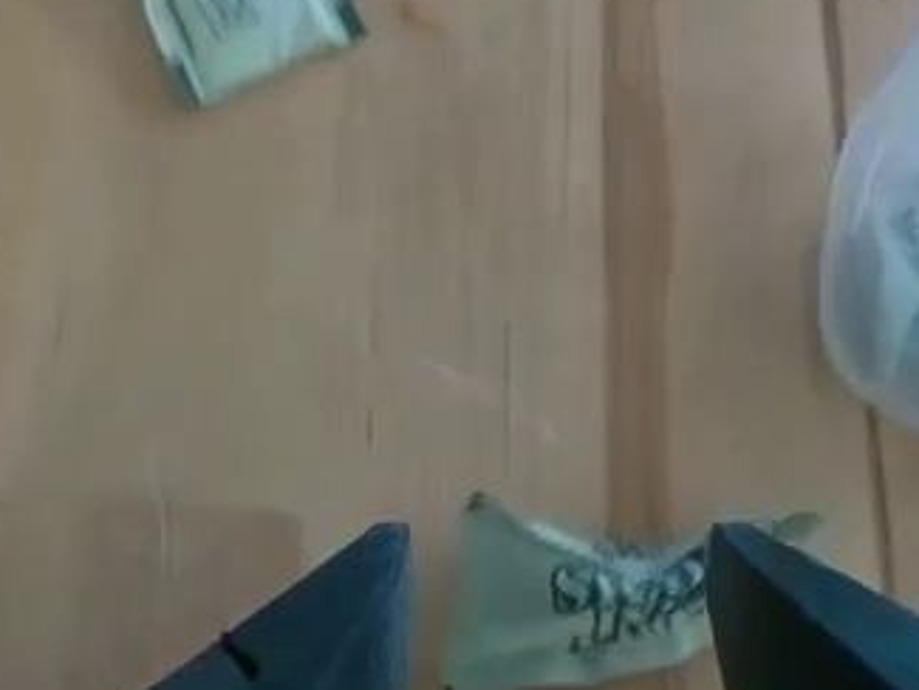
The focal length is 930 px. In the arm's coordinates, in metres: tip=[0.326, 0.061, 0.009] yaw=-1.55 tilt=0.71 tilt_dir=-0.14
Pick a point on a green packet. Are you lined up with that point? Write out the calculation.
Green packet: pixel (578, 606)
Spot straight below the gripper: (571, 585)
Offset right in the picture ≈ 0.001 m
Offset up in the picture ≈ -0.003 m
Picture right, in the arm's axes = (cos(yaw), sin(yaw)) = (cos(-1.55), sin(-1.55)) = (0.021, -1.000)
Picture up, in the arm's axes = (-sin(yaw), cos(yaw)) = (1.000, 0.021)
Move = offset right · picture right + offset up · picture up = 0.001 · (0.021, -1.000) + (-0.003) · (1.000, 0.021) = (-0.003, -0.001) m
New position = tip + move = (0.326, 0.061) + (-0.003, -0.001) = (0.323, 0.060) m
Length of the move = √((-0.003)² + (-0.001)²) = 0.003 m
Lined up (within 0.02 m)? 0.003 < 0.02, so yes
